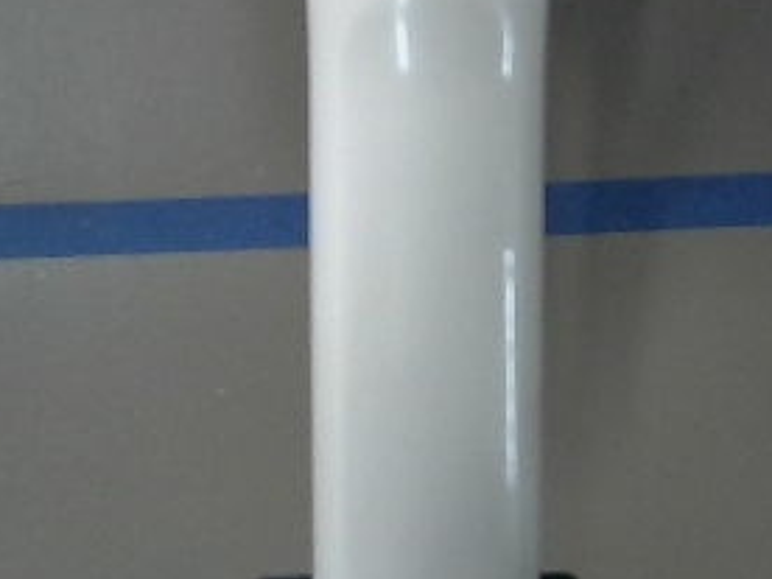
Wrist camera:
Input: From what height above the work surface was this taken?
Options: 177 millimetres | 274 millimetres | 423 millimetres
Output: 177 millimetres
